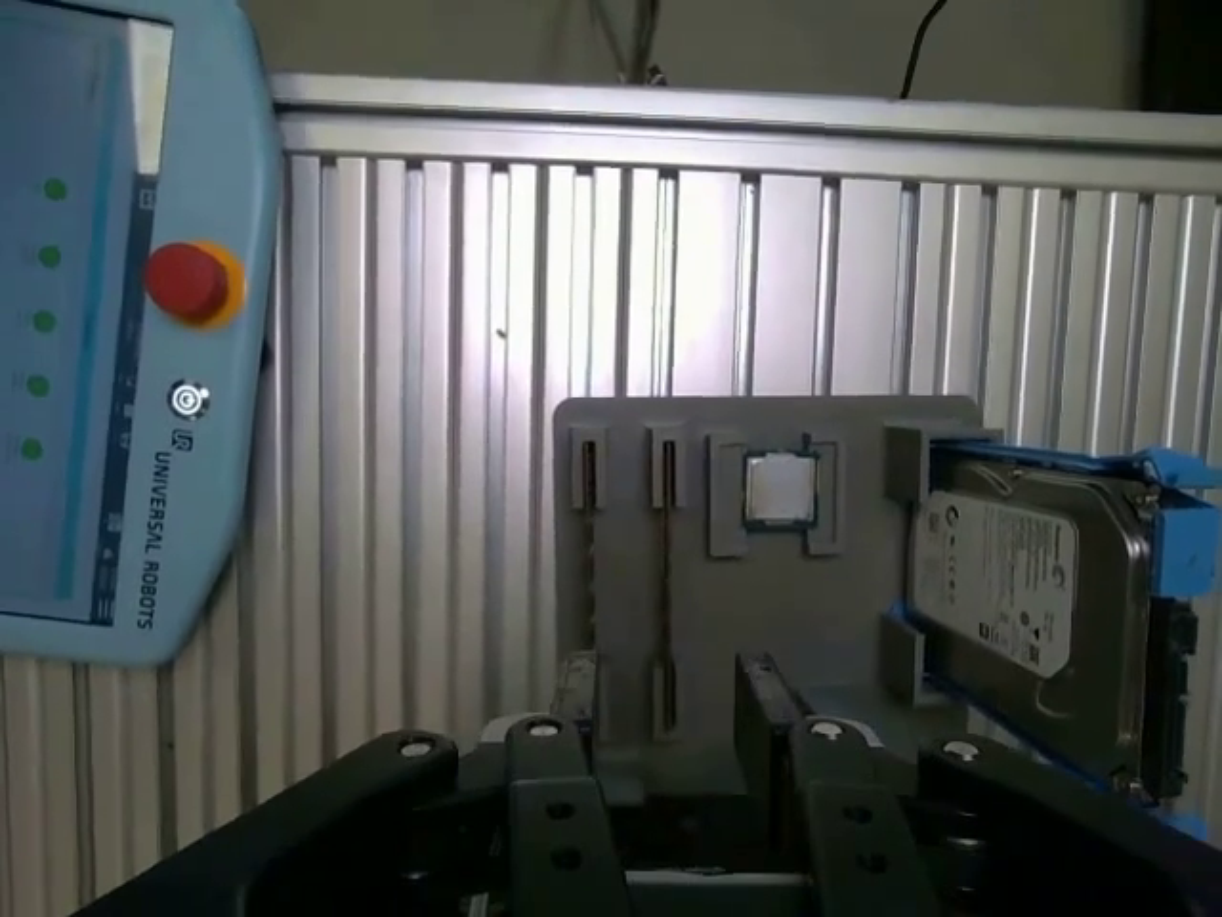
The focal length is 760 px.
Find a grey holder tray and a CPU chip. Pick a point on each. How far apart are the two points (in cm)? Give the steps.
Grey holder tray: pixel (764, 612), depth ≈ 36.6 cm
CPU chip: pixel (781, 490), depth ≈ 35.1 cm
Offset in the image plane ≈ 6.0 cm
Depth offset = 36.6 - 35.1 = 1.5 cm
Straight-line distance = sqrt(offset in the image plane^2 + depth offset^2) = sqrt(6.0^2 + 1.5^2) = 6.2 cm
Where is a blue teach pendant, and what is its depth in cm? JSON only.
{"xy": [96, 383], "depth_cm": 32.1}
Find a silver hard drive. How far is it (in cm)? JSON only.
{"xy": [1003, 575], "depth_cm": 28.7}
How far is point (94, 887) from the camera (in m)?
0.370
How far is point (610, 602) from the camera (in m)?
0.361
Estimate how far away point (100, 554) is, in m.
0.330
